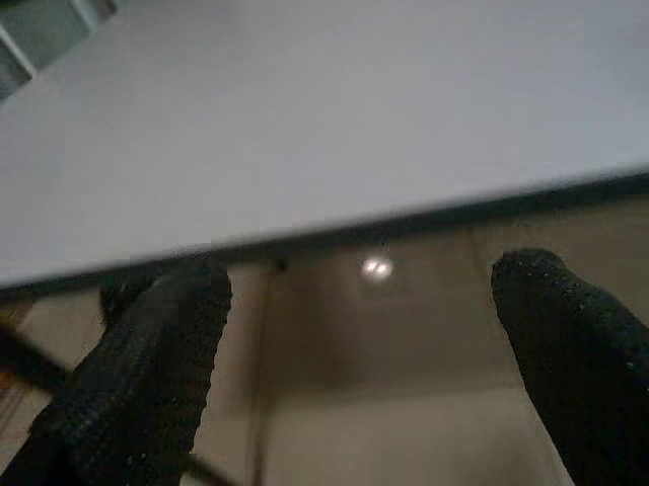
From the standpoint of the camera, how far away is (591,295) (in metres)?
0.073

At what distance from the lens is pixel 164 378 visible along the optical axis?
66 millimetres

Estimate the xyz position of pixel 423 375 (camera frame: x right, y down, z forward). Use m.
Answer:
(0.196, 0.268, 0.834)

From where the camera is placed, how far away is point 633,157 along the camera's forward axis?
0.151 meters

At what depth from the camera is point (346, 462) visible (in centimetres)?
78.1

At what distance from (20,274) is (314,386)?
743 mm

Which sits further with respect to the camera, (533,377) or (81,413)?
(533,377)

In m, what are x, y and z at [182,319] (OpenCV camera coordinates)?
(-0.026, 0.014, 0.074)

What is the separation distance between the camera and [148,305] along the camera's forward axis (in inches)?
2.90

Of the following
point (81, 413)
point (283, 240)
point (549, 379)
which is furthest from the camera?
point (283, 240)

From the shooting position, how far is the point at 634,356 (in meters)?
0.060

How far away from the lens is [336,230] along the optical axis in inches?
6.92

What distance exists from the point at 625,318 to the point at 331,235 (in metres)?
0.121

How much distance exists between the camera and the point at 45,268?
20.8 centimetres

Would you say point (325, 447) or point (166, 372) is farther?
point (325, 447)

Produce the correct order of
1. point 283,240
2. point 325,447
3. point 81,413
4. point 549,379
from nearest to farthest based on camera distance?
point 81,413
point 549,379
point 283,240
point 325,447

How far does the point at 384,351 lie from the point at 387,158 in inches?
29.09

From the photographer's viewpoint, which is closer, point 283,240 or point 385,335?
point 283,240

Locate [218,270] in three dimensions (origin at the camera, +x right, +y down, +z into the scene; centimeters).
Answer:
(-2.6, 0.6, 9.6)

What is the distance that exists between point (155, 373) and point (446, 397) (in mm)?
839

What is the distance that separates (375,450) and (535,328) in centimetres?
80.0

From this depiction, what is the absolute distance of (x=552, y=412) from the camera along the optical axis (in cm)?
7.7

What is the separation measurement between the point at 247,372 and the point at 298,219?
0.816m
